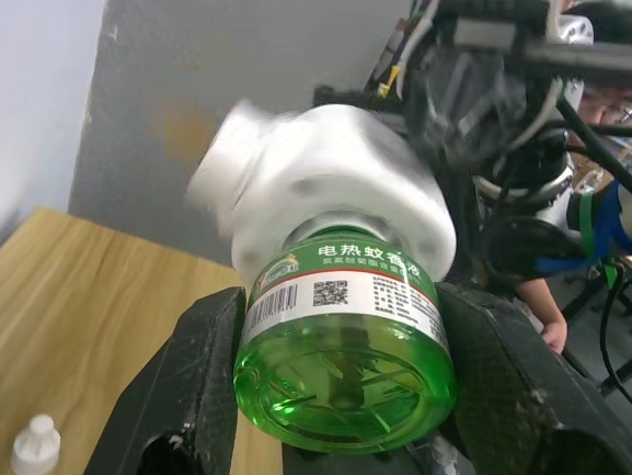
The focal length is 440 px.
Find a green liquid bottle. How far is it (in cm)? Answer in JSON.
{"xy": [343, 357], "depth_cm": 7.4}
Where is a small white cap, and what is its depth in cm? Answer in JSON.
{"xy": [35, 444], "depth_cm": 26.7}
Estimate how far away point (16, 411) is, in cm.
30.2
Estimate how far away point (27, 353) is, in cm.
34.1
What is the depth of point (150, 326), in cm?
42.1
